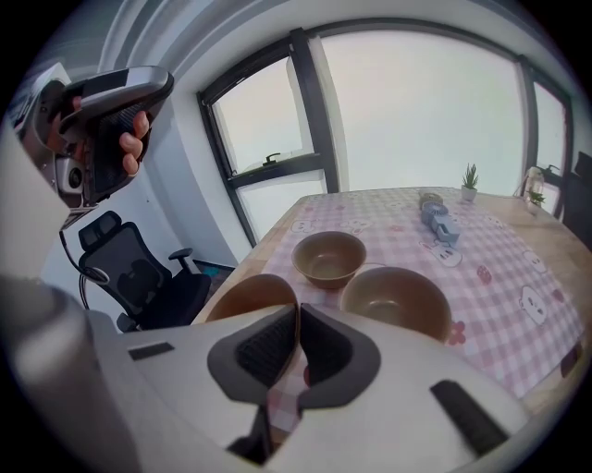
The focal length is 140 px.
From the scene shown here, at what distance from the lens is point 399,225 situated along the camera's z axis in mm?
299

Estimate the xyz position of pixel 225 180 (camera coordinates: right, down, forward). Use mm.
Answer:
(-648, -479, 1100)

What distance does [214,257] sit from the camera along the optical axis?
1.42 meters

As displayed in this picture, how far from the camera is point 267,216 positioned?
4.150ft

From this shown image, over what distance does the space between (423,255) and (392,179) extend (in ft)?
2.64

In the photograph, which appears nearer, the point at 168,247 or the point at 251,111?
the point at 251,111

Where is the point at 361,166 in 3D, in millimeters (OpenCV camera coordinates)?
(410, -447, 815)

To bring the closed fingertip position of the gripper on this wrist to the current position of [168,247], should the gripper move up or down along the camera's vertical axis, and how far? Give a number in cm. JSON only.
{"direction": "down", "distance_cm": 7.9}

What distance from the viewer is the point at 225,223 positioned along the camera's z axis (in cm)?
113.8

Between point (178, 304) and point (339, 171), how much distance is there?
131.6cm

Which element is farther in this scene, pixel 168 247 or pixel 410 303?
pixel 168 247

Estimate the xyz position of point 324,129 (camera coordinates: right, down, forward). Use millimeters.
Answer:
(148, -610, 688)

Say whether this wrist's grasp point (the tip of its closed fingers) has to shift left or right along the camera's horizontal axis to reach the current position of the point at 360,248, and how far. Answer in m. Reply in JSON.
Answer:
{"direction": "right", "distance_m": 0.105}

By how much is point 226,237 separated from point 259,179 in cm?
58.1

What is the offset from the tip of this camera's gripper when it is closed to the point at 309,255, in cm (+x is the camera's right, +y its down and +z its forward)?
(2.6, -1.6, 13.7)

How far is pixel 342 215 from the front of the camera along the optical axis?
419 millimetres

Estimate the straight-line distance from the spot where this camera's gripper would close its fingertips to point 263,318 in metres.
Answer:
0.03

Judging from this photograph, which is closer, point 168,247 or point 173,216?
point 168,247

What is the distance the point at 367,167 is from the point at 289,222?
70.5 centimetres

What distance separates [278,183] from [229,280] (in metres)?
0.91

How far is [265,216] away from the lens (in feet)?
4.18

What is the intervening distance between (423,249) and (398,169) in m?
0.79

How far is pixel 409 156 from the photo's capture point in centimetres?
65.9

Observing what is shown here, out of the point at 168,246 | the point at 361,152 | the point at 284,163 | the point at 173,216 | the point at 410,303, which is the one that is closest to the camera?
the point at 410,303

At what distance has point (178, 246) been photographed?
122.8 centimetres

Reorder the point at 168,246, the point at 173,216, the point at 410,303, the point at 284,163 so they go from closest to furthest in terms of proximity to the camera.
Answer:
1. the point at 410,303
2. the point at 284,163
3. the point at 168,246
4. the point at 173,216

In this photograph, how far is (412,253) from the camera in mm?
214
